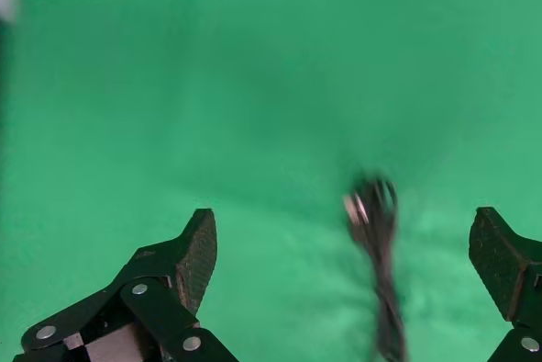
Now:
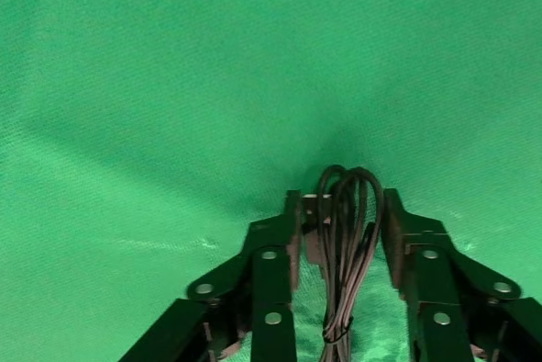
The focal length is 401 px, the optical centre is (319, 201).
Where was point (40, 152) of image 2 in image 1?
[171, 216]
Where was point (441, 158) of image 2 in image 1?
[408, 174]
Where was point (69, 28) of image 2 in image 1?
[183, 143]
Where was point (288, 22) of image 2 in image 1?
[303, 116]
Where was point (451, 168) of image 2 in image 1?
[415, 179]
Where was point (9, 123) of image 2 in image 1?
[153, 203]
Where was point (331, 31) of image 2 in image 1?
[328, 116]
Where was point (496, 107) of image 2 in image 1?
[433, 138]
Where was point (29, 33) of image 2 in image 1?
[162, 150]
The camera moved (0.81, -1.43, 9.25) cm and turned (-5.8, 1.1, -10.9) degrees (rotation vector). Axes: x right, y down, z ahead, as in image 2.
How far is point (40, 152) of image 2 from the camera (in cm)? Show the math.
In image 1: (171, 216)
Lens distortion: small
Without the rotation = (171, 216) rotated by (5.8, -1.1, 10.9) degrees = (165, 146)
Shift in x = 165 - 40 = 125 px
Pixels from centre = 165 - 319 = -154 px
Depth = (focal length × move right - pixels from centre × move ahead) / shift = (401 × 0.81 - (-154) × 9.25) / 125 = (324.81 - (-1424.5)) / 125 = 1749.31 / 125 = 14.0 cm
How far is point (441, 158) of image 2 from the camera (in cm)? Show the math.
In image 1: (408, 174)
Lens distortion: small
Without the rotation = (408, 174) rotated by (5.8, -1.1, 10.9) degrees = (408, 150)
Shift in x = 408 - 441 = -33 px
Pixels from centre = 408 - 319 = 89 px
Depth = (focal length × move right - pixels from centre × move ahead) / shift = (401 × 0.81 - 89 × 9.25) / (-33) = (324.81 - 823.25) / (-33) = -498.44 / (-33) = 15.1 cm
